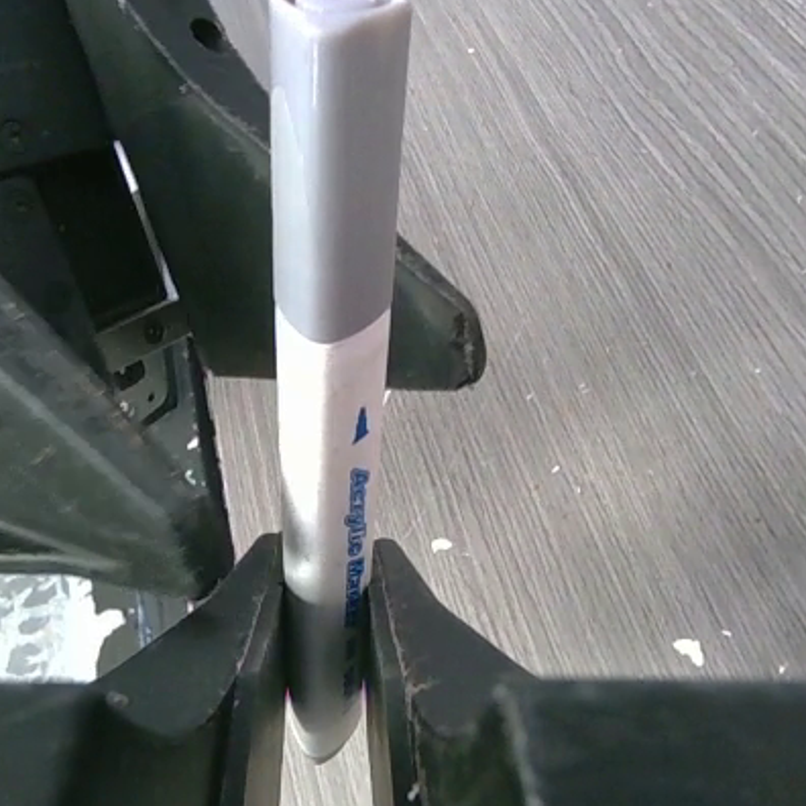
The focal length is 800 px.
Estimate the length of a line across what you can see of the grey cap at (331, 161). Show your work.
Actual size ≈ 1.2 cm
Opposite edges: (271, 161), (399, 161)
Apparent size = 399 - 271 = 128 px
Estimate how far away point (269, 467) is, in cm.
41.5
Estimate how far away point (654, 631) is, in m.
0.27
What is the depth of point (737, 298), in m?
0.28
